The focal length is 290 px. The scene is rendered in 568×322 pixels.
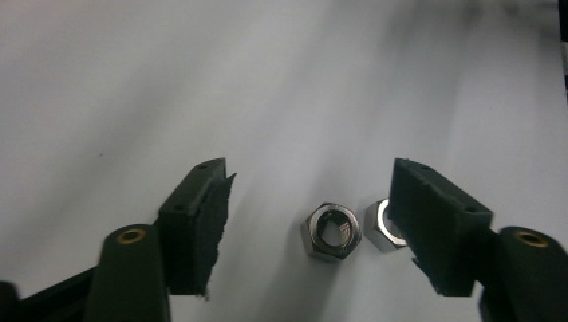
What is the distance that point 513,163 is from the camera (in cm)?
16.2

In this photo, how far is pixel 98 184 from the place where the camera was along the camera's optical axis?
117 millimetres

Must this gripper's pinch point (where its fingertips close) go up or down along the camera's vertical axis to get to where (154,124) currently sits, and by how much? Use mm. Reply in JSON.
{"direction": "up", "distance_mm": 24}

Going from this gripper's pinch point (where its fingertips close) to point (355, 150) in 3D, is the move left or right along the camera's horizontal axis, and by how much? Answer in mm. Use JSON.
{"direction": "right", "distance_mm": 27}

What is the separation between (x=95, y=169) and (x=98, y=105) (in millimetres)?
33

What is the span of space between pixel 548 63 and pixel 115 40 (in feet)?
0.931

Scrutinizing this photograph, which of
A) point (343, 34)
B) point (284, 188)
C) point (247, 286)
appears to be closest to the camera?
point (247, 286)

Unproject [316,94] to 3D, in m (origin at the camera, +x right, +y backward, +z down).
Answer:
(0.018, -0.159, -0.036)

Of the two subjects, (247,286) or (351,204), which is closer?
(247,286)

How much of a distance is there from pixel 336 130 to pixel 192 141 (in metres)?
0.072

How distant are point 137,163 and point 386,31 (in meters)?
0.172

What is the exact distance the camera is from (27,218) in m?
0.107

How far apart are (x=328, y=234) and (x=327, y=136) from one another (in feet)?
0.167

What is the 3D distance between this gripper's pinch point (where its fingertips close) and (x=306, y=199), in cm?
2.0

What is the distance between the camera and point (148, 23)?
0.159m

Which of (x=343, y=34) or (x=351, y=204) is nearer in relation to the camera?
(x=351, y=204)

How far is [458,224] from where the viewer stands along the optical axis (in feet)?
0.218

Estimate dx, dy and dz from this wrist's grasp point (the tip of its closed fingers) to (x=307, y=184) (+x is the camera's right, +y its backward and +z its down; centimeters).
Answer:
(0.1, -2.1, 0.3)

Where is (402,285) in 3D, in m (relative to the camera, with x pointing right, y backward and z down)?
(0.050, -0.121, 0.052)

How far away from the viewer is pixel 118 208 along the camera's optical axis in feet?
0.376

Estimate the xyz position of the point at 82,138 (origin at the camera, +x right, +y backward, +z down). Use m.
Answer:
(-0.087, -0.124, -0.010)

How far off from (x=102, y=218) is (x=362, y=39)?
17.3cm

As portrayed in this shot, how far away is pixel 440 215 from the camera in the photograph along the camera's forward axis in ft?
0.240

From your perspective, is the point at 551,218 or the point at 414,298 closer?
the point at 414,298

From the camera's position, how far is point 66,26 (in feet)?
0.486

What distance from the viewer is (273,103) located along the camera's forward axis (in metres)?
0.151

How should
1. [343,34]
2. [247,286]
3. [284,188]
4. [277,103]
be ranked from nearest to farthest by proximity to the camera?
[247,286]
[284,188]
[277,103]
[343,34]
